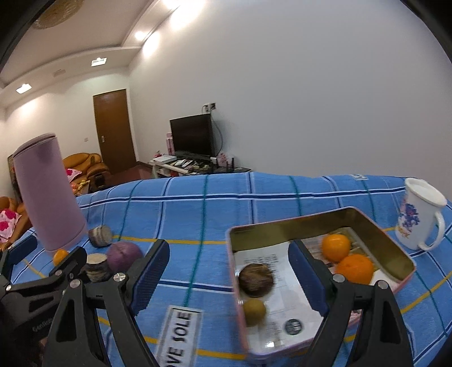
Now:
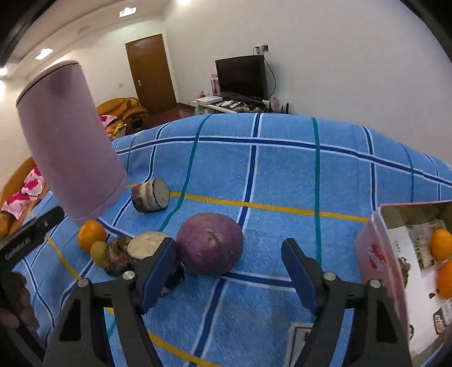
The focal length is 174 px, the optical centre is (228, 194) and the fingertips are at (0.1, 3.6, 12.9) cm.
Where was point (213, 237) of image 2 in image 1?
[120, 251]
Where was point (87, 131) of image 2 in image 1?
[61, 190]
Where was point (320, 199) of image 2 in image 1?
[204, 233]
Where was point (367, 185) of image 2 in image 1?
[245, 217]
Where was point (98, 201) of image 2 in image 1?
[67, 239]
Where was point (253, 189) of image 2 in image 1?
[161, 230]
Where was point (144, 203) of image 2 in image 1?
[96, 240]
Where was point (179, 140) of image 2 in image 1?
[119, 199]
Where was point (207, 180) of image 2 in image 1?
[135, 226]
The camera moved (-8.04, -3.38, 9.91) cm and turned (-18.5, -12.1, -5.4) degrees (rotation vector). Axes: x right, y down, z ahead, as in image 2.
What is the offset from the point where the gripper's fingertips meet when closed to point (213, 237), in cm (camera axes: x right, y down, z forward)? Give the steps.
Match in image 1: (120, 251)
Lens distortion: too large to triangulate
Estimated depth ≈ 11.1 cm
Right of the camera = (x − centre x) × depth ÷ focal length = (213 − 228) × 11.1 ÷ 174 = -1.0 cm
Down from the camera = (y − centre y) × depth ÷ focal length = (237 − 194) × 11.1 ÷ 174 = 2.7 cm
Offset = (right, down, depth) − fingertips = (-1.0, 2.7, 11.1) − (0.1, 3.6, 12.9) = (-1.1, -0.9, -1.8) cm
Between the fingers? maybe
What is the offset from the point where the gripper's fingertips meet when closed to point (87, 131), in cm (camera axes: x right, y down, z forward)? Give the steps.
Match in image 1: (61, 190)
Lens distortion: too large to triangulate
Estimated depth ≈ 16.2 cm
Right of the camera ≈ -18.6 cm
Down from the camera ≈ -8.4 cm
Offset = (right, down, depth) − fingertips = (-18.6, -8.4, 16.2) − (0.1, 3.6, 12.9) = (-18.7, -12.0, 3.3) cm
Between the fingers? no
